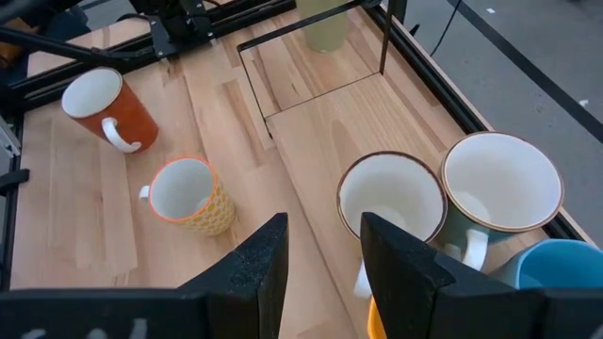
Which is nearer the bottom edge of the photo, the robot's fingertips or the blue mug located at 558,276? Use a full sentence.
The blue mug located at 558,276 is nearer the bottom of the photo than the robot's fingertips.
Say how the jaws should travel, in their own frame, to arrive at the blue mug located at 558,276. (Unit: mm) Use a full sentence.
In the end effector's own frame, reaching the blue mug located at 558,276 takes a move of 238 mm right, 140 mm down and 141 mm forward.
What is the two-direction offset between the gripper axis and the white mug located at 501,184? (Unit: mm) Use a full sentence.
To center the white mug located at 501,184 on the tool axis, the gripper moves 165 mm right and 47 mm down.
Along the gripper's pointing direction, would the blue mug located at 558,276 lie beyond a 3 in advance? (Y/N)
Y
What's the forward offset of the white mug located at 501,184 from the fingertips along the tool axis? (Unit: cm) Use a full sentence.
The fingertips would draw even with the white mug located at 501,184 after a forward move of 14.7 cm.
